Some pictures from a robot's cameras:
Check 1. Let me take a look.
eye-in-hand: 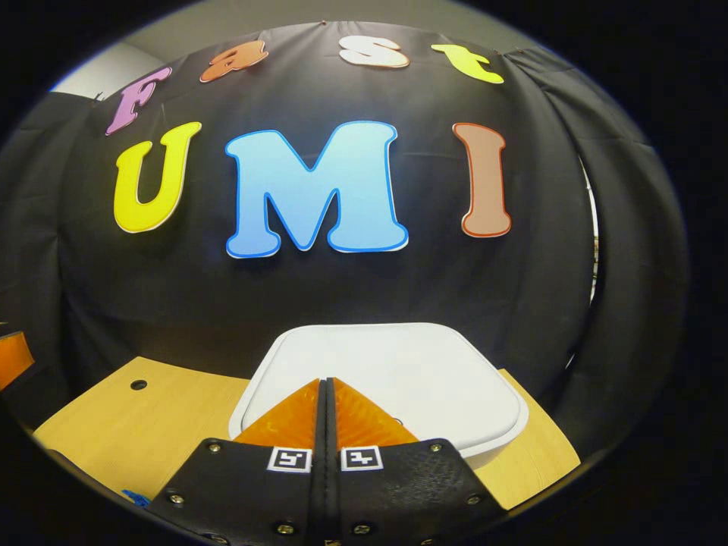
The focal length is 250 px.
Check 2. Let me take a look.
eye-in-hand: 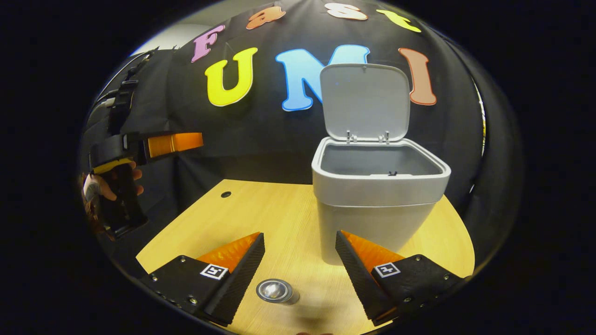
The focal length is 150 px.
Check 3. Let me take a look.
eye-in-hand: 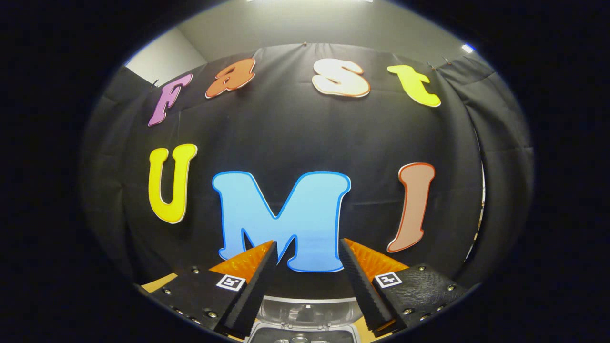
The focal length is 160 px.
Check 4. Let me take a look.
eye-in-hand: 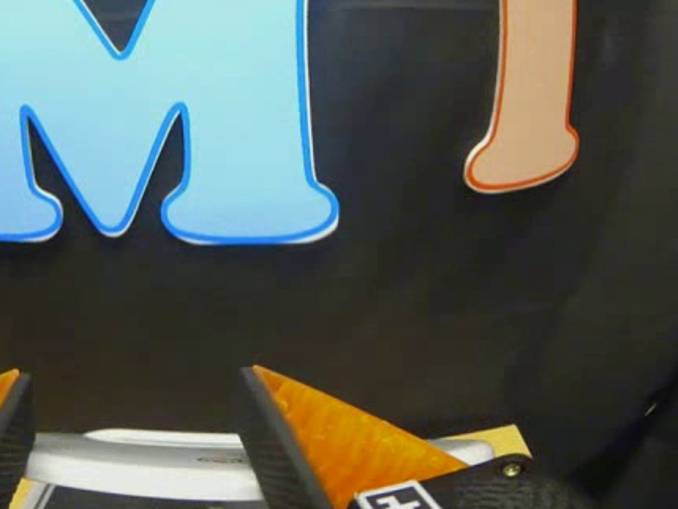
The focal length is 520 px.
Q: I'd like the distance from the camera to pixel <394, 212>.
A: 45.1 cm
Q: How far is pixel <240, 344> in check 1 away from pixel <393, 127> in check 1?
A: 62.6 cm
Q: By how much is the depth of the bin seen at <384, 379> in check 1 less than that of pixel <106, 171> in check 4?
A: 17.1 cm
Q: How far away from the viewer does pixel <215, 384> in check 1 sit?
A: 46.6 cm
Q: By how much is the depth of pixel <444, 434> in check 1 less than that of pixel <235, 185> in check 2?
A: 61.2 cm
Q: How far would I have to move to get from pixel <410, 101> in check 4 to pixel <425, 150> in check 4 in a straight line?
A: 5.0 cm
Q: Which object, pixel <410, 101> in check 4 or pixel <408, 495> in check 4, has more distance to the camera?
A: pixel <410, 101> in check 4
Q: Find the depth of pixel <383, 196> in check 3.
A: 32.5 cm
